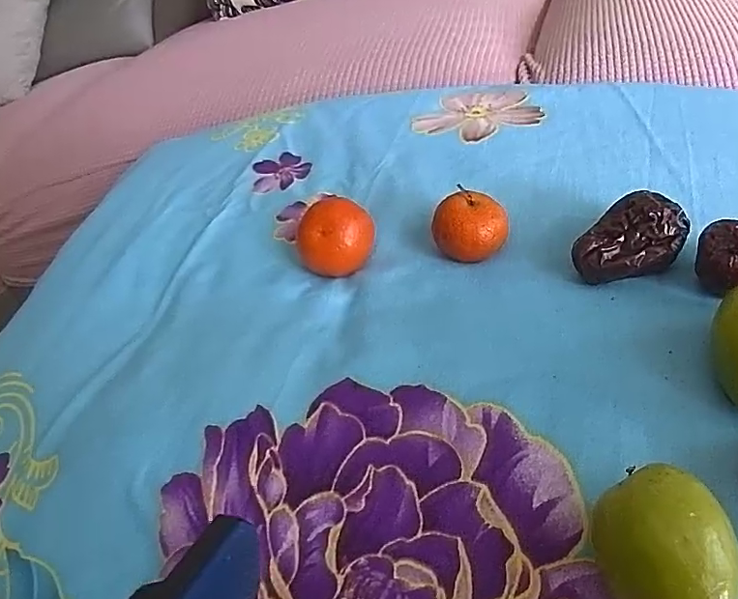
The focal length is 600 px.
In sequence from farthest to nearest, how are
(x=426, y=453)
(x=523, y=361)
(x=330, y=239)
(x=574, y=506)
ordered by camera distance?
1. (x=330, y=239)
2. (x=523, y=361)
3. (x=426, y=453)
4. (x=574, y=506)

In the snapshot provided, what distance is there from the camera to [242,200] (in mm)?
363

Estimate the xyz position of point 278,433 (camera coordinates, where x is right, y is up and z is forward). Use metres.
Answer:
(-0.036, -0.050, 0.220)

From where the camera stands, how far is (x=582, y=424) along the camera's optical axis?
18.9 centimetres

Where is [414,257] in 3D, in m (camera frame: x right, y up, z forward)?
(0.022, 0.020, 0.286)

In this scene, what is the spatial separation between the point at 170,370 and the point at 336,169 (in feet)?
0.546

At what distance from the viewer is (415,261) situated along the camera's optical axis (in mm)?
283

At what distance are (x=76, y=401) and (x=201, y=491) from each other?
0.099 m

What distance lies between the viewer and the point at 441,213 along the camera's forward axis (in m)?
0.272

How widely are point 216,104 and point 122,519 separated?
465 millimetres

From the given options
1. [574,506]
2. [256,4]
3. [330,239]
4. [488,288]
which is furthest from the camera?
[256,4]

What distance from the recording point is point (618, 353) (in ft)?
0.687

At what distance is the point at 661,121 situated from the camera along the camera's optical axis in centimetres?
32.9

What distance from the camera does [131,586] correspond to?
0.605 ft

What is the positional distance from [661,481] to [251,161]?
1.112 feet

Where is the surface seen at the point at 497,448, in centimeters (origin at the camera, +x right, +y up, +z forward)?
(4.2, -5.0, 18.9)

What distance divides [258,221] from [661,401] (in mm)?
239

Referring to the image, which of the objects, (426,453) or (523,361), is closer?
(426,453)

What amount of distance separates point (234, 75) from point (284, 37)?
3.90 inches

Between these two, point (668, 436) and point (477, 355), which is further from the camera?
point (477, 355)

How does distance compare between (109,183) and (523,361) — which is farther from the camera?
(109,183)

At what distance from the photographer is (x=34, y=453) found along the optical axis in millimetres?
240

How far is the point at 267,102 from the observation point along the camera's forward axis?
0.543 meters
